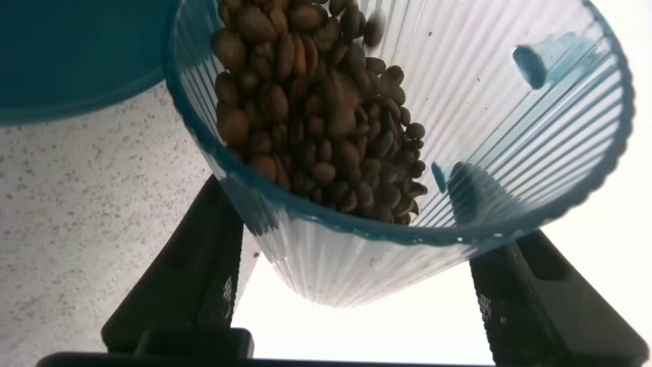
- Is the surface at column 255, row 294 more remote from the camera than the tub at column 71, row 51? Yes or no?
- yes
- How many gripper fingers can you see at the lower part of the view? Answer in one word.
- Two
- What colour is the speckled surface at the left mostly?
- Light grey
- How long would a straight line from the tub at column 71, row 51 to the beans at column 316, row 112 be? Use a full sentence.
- From the tub at column 71, row 51 to the beans at column 316, row 112 it is 0.075 m.
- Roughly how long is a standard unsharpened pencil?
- About 19 centimetres
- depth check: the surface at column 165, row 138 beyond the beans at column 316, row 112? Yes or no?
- yes
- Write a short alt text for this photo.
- A tilted, ribbed clear container with small brown pieces inside, held between black gripper fingers.
